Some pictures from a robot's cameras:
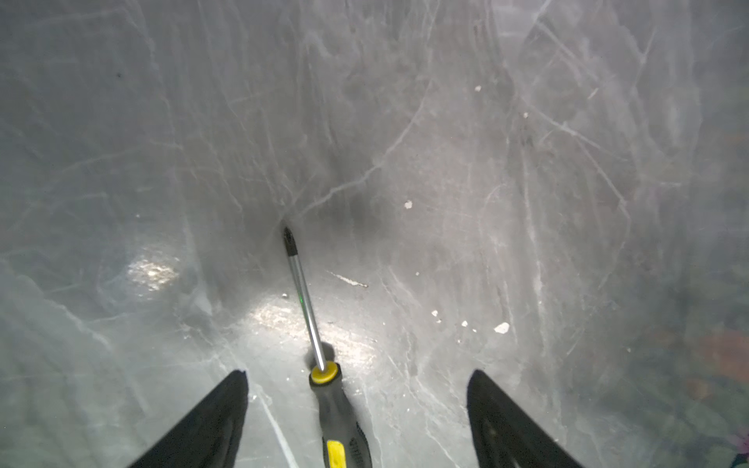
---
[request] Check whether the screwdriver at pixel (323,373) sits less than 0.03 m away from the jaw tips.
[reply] no
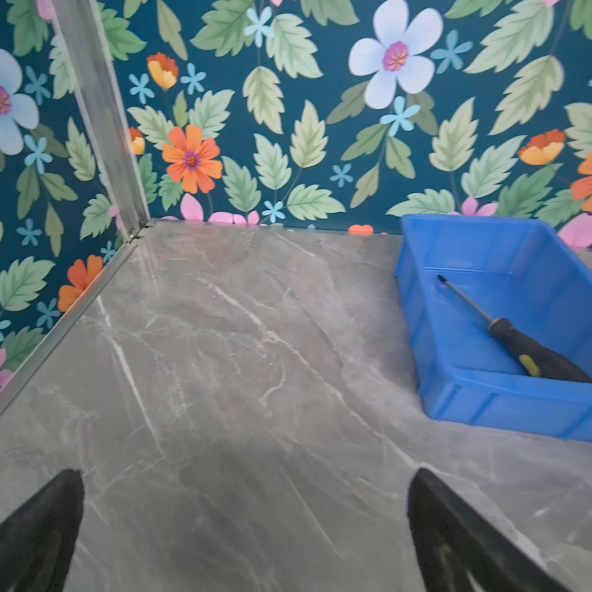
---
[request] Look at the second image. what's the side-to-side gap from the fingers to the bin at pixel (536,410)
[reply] That's 0.19 m right.
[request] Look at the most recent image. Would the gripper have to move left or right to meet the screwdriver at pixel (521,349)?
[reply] Right, I think.
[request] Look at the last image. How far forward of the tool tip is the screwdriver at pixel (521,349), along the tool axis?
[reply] Around 0.16 m forward.
